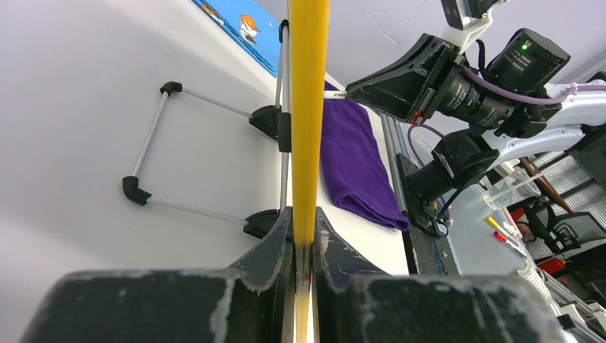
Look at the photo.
larger camera distance the spot at (x=547, y=57) or the spot at (x=270, y=274): The spot at (x=547, y=57)
the spot at (x=562, y=63) depth value: 0.34 m
spatial distance the spot at (x=386, y=73) to the spot at (x=562, y=63): 0.19 m
sensor-to-spot at (x=386, y=73) distance: 0.37 m
range the spot at (x=174, y=36) to the spot at (x=547, y=57): 0.44 m
